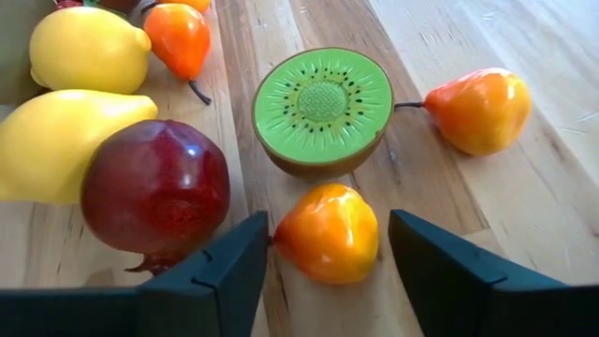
| the dark red fruit near (156,188) width estimate | 4.5 cm |
| the orange pear-shaped toy fruit near (325,238) grasp width | 3.0 cm |
| direct distance the orange pear-shaped toy fruit near (325,238)–the halved kiwi near (323,99) | 4.8 cm |
